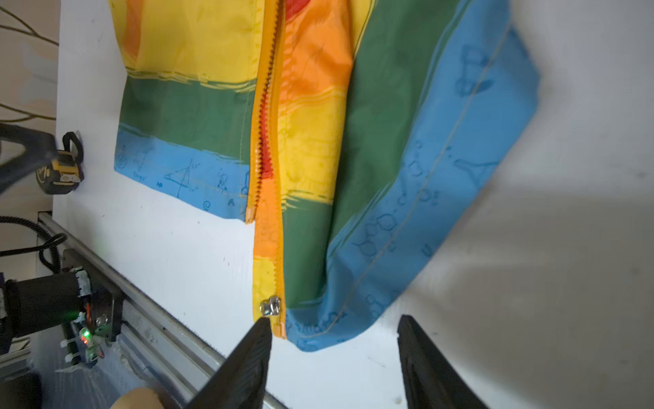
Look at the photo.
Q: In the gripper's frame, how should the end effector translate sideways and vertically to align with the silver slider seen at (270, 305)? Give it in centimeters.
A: The gripper should go 4.4 cm to the left and 5.0 cm down.
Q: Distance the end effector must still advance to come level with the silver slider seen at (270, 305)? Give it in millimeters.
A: Around 53 mm forward.
